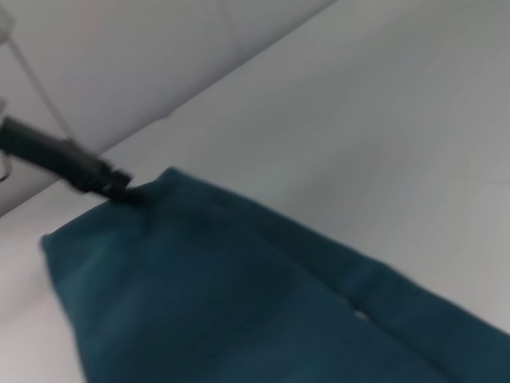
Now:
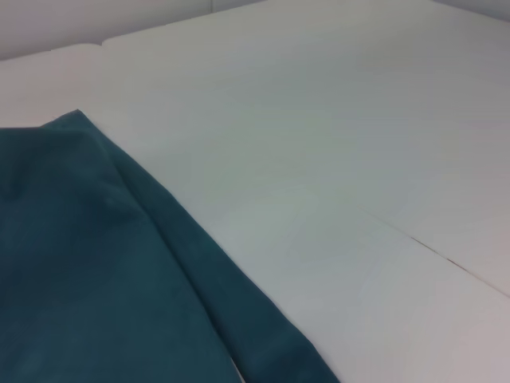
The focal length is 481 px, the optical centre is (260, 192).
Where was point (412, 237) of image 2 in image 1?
[445, 174]
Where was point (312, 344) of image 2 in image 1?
[382, 268]
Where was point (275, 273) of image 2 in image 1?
[342, 232]
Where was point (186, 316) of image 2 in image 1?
[285, 277]
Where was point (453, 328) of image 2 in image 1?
[490, 226]
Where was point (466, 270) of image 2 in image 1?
[494, 183]
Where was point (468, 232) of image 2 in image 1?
[492, 156]
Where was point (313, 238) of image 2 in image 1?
[366, 200]
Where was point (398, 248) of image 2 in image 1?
[436, 185]
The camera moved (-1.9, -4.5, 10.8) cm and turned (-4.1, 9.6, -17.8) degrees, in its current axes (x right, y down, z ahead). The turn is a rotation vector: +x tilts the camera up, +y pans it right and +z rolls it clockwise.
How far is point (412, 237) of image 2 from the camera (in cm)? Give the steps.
Same point in image 1: (445, 174)
Lens distortion: small
Corrected for the turn = (445, 174) rotated by (4.1, -9.6, 17.8) degrees = (361, 184)
Shift in y = 184 − 237 = -53 px
Pixels from centre = 184 − 192 = -8 px
Depth = (focal length × move down − pixels from centre × move ahead) ÷ shift = (481 × (-4.5) − (-8) × 10.8) ÷ (-53) = (-2164.5 − (-86.4)) ÷ (-53) = -2078.1 ÷ (-53) = 39.2 cm
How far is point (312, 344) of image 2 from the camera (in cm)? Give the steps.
Same point in image 1: (382, 268)
Lens distortion: small
Corrected for the turn = (382, 268) rotated by (4.1, -9.6, 17.8) degrees = (277, 252)
Shift in y = 252 − 344 = -92 px
Pixels from centre = 252 − 192 = 60 px
Depth = (focal length × move down − pixels from centre × move ahead) ÷ shift = (481 × (-4.5) − 60 × 10.8) ÷ (-92) = (-2164.5 − 648) ÷ (-92) = -2812.5 ÷ (-92) = 30.6 cm
